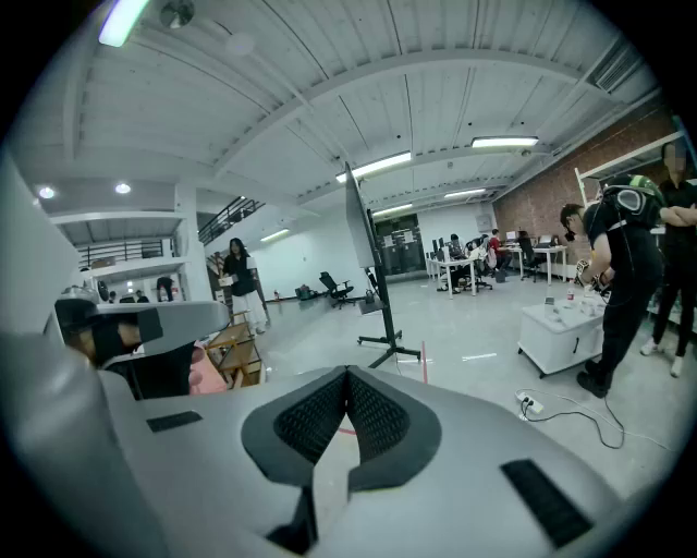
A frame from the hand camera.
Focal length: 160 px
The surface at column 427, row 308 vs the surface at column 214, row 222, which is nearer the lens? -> Of the surface at column 214, row 222 and the surface at column 427, row 308, the one nearer the lens is the surface at column 427, row 308.
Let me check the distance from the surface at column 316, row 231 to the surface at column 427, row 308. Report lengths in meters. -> The distance of the surface at column 316, row 231 from the surface at column 427, row 308 is about 3.79 m.
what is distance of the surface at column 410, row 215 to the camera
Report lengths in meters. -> The surface at column 410, row 215 is at a depth of 5.59 m.
